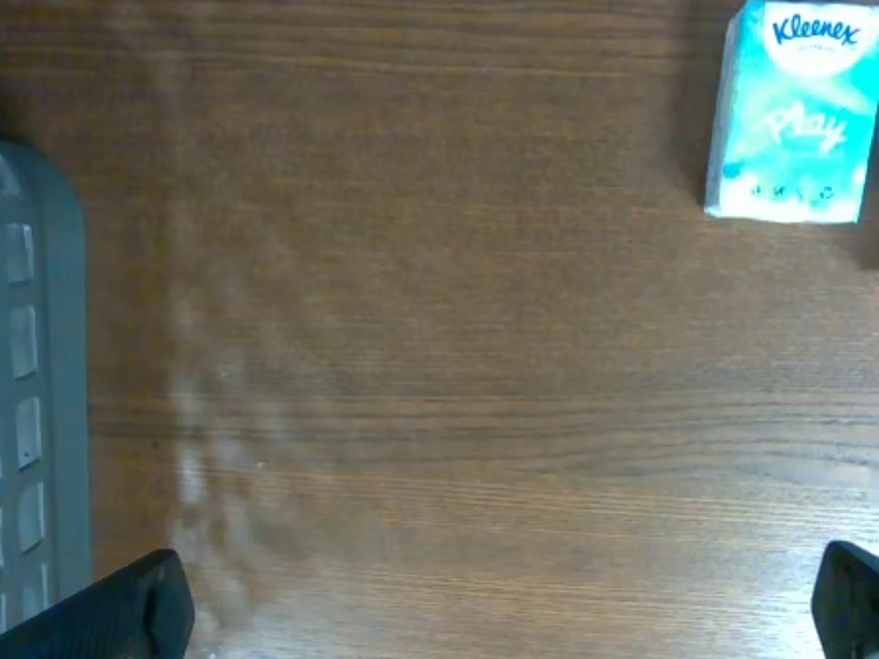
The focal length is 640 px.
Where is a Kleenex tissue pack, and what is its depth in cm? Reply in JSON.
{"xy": [805, 50], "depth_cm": 22.6}
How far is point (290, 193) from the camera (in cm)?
27.8
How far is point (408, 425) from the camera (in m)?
0.29
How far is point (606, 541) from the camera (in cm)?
29.6
